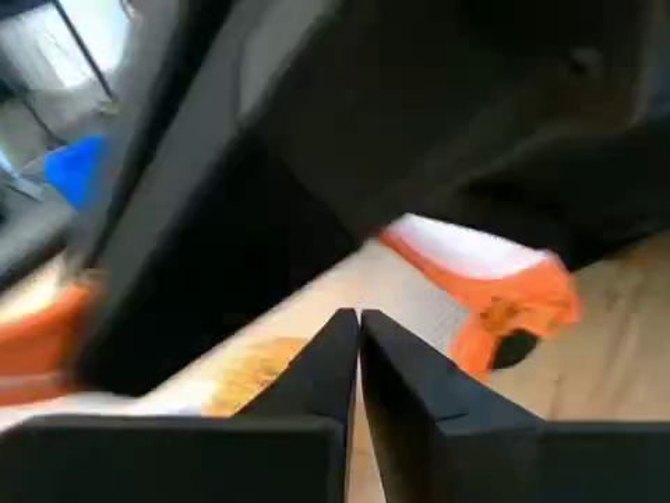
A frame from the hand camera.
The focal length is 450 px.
distance from camera to the surface at 374,474 (centimetres): 18.5
closer one (the surface at 532,217, the surface at 222,46): surface at 222,46
camera distance the surface at 510,220 minus the surface at 170,362 (centimetres): 13.6
the surface at 586,379 depth value (centimetres): 19.2
the surface at 85,470 depth value (centimetres): 3.4
Euclidean the surface at 586,379–the surface at 374,474 (centimetres): 9.7
measured distance the surface at 510,220 to the surface at 170,362 (centimetres): 16.9
